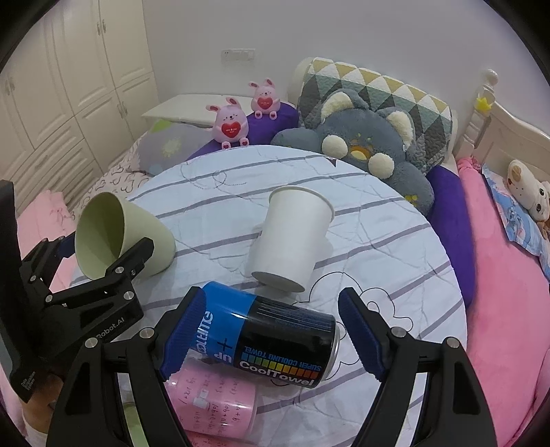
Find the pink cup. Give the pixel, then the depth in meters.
column 216, row 402, 0.107 m
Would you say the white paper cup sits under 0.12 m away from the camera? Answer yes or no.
No.
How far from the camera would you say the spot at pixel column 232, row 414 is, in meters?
0.104 m.
